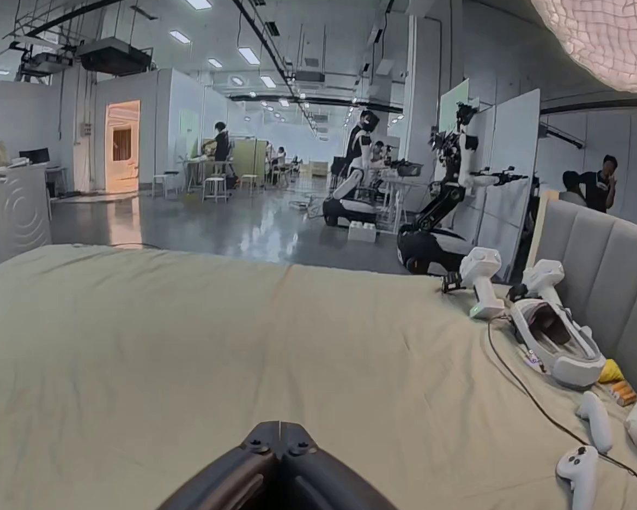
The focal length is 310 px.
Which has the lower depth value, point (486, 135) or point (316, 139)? Point (486, 135) is closest.
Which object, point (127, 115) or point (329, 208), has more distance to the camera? Looks like point (127, 115).
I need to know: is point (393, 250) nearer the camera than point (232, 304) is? No
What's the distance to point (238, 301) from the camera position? Point (238, 301) sits about 69 cm away.
